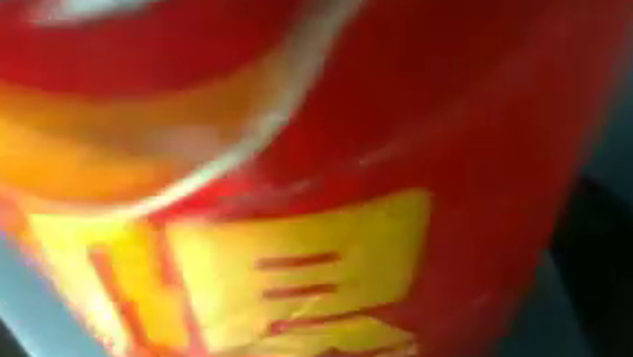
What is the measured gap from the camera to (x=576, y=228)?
11.0cm

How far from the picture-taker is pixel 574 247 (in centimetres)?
11.1

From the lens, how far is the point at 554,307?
19.0 cm

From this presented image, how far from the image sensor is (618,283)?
0.10 metres

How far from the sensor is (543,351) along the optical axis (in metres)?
0.18
